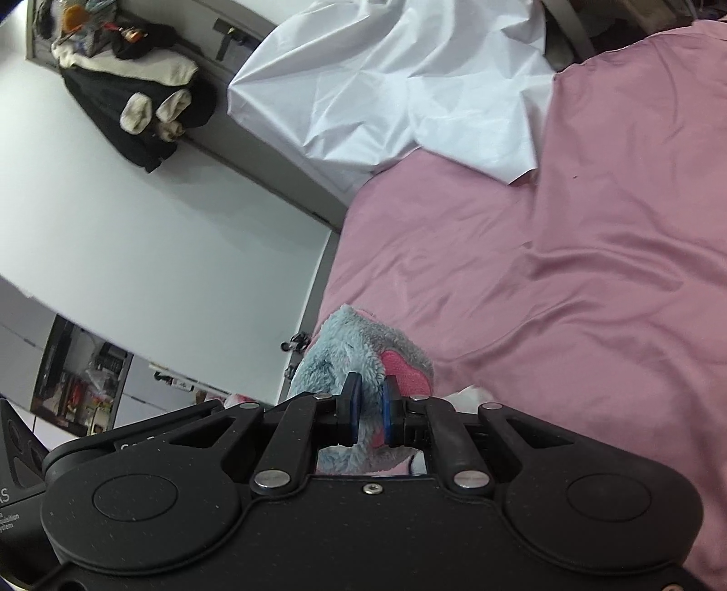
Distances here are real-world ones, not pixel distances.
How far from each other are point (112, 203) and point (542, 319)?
1.441 metres

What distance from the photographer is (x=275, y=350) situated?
4.635 ft

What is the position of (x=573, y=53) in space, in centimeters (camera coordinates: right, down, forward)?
(31.1, -38.1, 35.1)

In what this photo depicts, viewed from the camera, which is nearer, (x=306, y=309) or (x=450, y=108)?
(x=450, y=108)

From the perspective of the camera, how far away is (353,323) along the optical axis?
0.496 feet

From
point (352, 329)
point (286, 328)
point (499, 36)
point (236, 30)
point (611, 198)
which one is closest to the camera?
point (352, 329)

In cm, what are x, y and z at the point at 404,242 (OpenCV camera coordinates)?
(4.0, -7.3, 42.5)

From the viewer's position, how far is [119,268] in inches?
40.35

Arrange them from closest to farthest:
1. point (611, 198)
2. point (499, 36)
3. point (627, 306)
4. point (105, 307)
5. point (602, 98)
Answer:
point (627, 306)
point (611, 198)
point (602, 98)
point (499, 36)
point (105, 307)

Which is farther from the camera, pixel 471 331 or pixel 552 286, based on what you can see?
pixel 471 331

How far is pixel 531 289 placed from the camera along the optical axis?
253 mm

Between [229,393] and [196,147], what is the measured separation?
1108 millimetres

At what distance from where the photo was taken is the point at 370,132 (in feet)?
1.774

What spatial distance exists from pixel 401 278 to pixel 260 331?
112.0cm

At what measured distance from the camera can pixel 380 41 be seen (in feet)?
1.790

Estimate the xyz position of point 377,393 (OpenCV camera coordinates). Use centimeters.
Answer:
(0.2, 3.6, 12.8)

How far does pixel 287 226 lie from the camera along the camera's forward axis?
60.00 inches

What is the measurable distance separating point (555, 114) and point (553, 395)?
11.04 inches

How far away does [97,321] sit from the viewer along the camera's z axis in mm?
953

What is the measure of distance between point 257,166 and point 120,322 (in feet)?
2.861

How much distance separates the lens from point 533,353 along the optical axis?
229 millimetres

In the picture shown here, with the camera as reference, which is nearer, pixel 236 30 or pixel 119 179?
pixel 236 30

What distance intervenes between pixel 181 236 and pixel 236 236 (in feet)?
0.815
